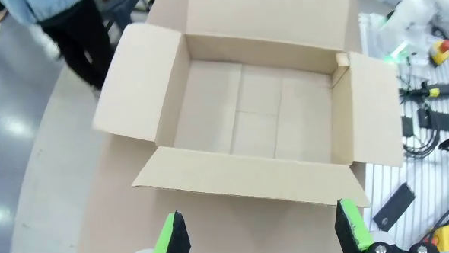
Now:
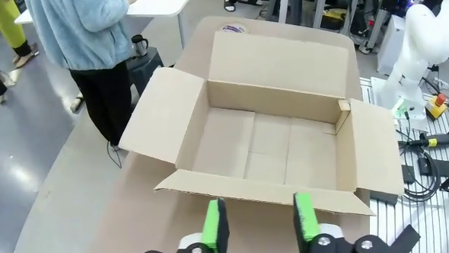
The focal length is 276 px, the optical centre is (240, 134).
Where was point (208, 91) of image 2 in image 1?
[187, 45]
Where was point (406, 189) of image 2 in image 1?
[404, 144]
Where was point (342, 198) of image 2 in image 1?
[337, 176]
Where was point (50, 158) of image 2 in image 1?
[38, 112]
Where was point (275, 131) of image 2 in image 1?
[265, 85]
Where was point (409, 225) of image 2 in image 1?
[405, 183]
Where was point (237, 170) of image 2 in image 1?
[224, 133]
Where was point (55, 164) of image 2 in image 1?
[44, 117]
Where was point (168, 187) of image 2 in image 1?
[146, 183]
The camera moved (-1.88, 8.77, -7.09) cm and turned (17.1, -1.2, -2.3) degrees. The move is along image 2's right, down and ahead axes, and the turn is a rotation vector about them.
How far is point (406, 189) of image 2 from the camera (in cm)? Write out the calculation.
Match in image 1: (404, 144)
Lens distortion: too large to triangulate
Depth: about 73.0 cm
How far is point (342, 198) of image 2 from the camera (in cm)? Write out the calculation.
Match in image 1: (337, 176)
Lens distortion: too large to triangulate
Depth: about 44.6 cm
